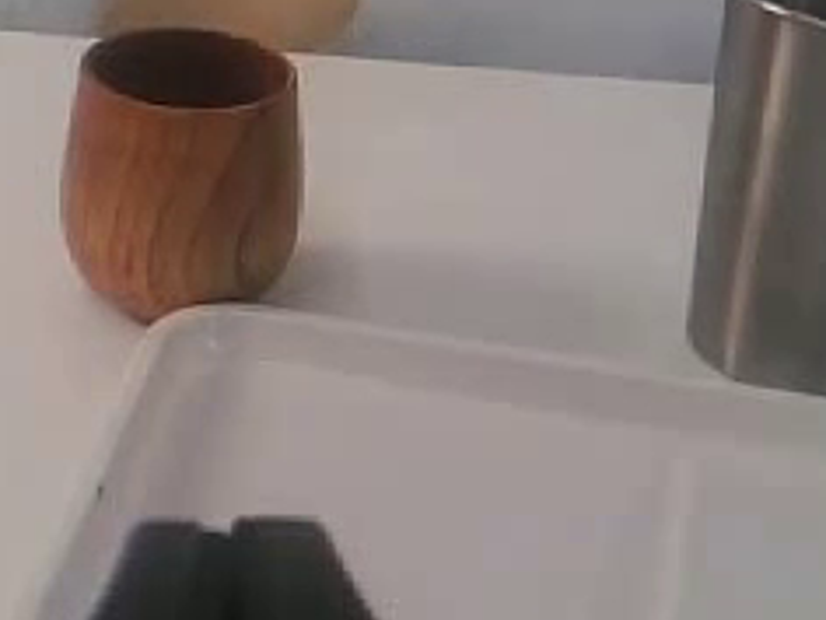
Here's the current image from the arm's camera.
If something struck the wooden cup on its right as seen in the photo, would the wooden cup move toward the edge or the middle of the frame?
The edge
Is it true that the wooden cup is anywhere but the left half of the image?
No
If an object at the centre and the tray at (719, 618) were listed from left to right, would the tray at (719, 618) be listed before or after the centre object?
After
